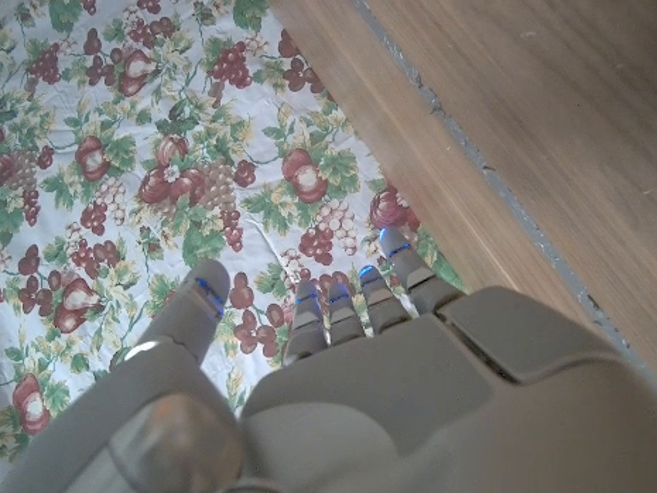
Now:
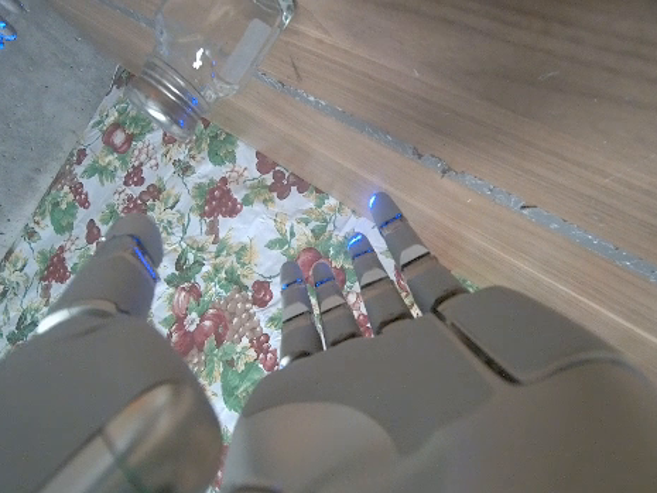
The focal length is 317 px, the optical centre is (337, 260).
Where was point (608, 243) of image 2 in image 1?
[533, 222]
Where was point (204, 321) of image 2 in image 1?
[184, 179]
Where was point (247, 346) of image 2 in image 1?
[218, 216]
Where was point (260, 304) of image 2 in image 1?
[241, 183]
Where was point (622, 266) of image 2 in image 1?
[538, 247]
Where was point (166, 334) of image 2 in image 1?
[144, 175]
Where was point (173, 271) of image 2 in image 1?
[166, 120]
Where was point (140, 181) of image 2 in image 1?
[155, 9]
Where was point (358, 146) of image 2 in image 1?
[374, 56]
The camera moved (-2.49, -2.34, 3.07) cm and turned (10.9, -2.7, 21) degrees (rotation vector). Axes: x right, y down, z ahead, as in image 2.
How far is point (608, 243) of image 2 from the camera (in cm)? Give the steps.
Same point in image 1: (533, 222)
Lens distortion: small
Without the rotation = (533, 222) rotated by (-10.9, 2.7, -21) degrees = (532, 210)
Disparity in x = 532 − 608 = -76 px
Pixels from centre = 532 − 337 = 195 px
Depth = (focal length × move right − pixels from centre × move ahead) ÷ disparity = (317 × (-2.49) − 195 × 3.07) ÷ (-76) = (-789.33 − 598.65) ÷ (-76) = -1387.98 ÷ (-76) = 18.3 cm
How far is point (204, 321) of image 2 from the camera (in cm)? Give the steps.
Same point in image 1: (184, 179)
Lens distortion: small, but non-square pixels can throw off triangulation
Depth ≈ 55.3 cm
